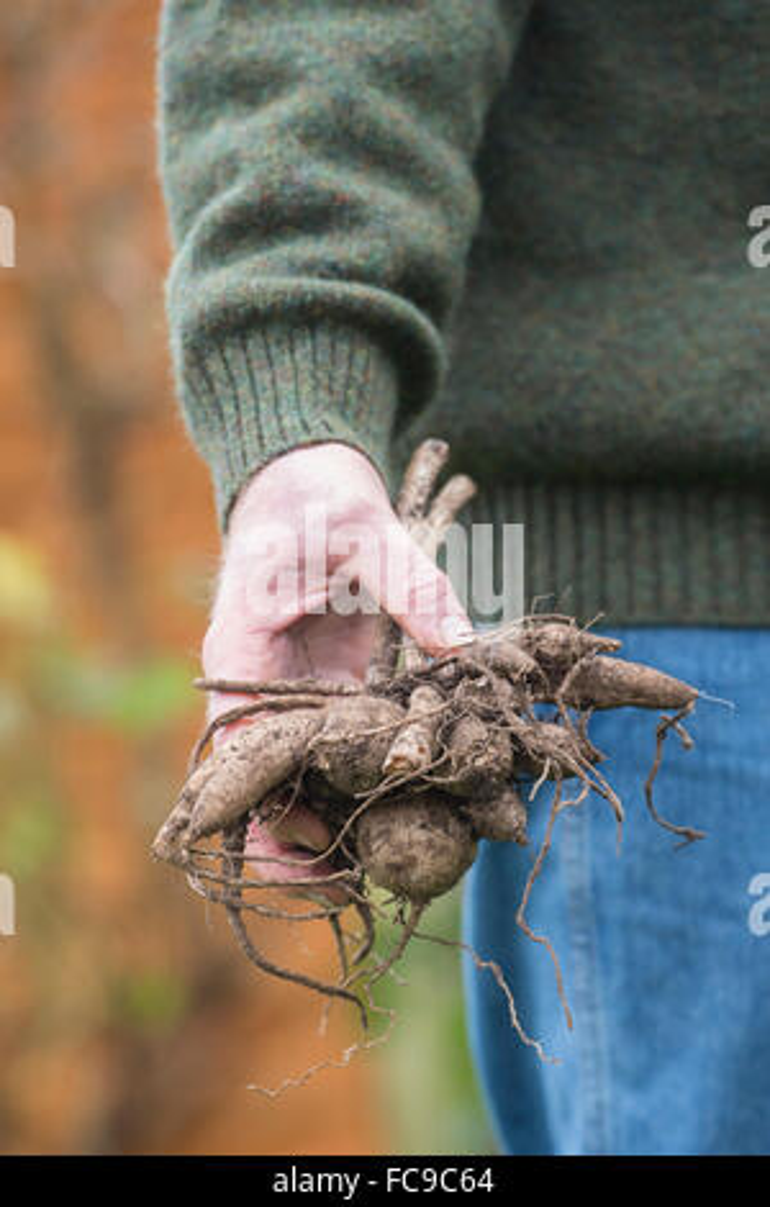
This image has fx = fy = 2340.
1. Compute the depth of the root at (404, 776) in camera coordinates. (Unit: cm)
About 89.0 cm.
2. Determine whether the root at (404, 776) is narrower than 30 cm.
Yep
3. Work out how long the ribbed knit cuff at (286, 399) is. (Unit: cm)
I'd put the ribbed knit cuff at (286, 399) at 8.8 cm.
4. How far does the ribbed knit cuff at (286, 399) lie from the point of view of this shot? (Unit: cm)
Its depth is about 94.8 cm.
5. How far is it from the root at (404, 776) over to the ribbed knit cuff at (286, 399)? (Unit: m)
Somewhere around 0.167 m.
